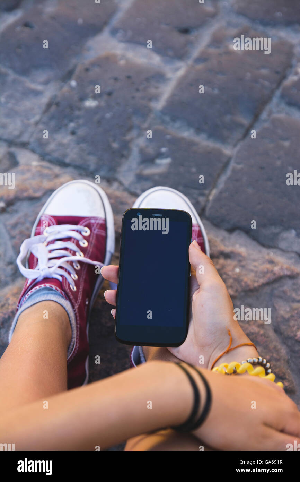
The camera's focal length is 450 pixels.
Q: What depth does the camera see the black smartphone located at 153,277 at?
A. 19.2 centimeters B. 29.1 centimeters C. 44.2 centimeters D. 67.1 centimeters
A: C
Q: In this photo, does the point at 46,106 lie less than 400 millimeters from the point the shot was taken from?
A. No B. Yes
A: A
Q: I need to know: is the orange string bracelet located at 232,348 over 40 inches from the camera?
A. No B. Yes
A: A
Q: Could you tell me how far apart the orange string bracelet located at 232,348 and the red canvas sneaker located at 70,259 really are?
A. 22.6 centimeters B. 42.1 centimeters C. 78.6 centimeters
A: A
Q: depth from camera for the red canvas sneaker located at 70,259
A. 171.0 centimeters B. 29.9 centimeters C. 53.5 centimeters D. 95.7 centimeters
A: C
